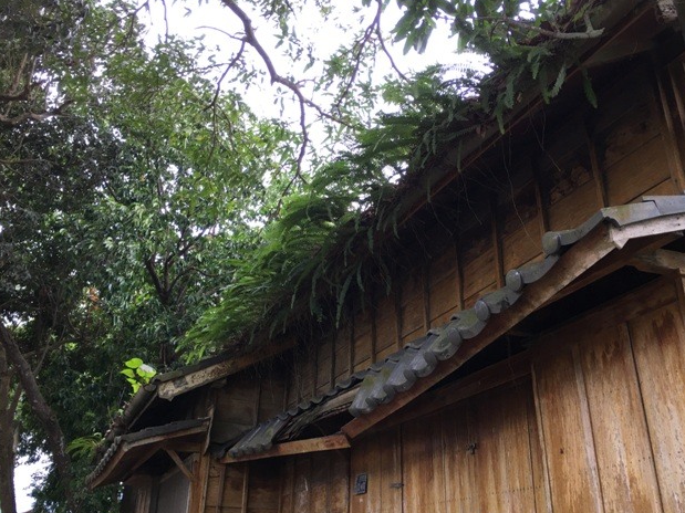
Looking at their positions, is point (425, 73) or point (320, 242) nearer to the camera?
point (425, 73)

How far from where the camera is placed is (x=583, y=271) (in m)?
3.02

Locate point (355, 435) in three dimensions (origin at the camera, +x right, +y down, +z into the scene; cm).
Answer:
(11, 143, 518)

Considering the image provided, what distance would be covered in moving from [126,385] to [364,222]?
1245 centimetres

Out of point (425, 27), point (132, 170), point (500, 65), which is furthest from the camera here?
point (132, 170)

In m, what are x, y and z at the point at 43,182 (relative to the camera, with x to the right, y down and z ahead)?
(-6.67, -1.64, 14.59)

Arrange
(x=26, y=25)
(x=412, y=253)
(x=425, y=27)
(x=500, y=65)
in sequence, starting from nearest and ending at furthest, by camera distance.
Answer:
(x=500, y=65) < (x=425, y=27) < (x=412, y=253) < (x=26, y=25)

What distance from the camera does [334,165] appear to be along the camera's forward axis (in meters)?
5.73

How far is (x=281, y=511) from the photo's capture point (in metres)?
7.88

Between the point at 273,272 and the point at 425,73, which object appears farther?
the point at 273,272

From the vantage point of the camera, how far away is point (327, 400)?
6282 mm

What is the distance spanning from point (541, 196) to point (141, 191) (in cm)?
1181

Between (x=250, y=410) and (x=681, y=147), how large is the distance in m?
6.48

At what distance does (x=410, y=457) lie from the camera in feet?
18.7

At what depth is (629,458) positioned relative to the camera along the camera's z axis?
3.36 meters

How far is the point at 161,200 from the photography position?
14.8 m

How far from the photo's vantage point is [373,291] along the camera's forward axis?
7.03m

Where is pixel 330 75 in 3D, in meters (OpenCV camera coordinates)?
(-0.18, -2.63, 9.43)

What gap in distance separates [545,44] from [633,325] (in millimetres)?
1726

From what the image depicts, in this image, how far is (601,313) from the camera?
3.76m

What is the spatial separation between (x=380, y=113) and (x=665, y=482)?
338 cm

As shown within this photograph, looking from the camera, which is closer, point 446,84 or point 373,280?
point 446,84

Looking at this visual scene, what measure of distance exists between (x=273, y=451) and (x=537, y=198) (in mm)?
3721
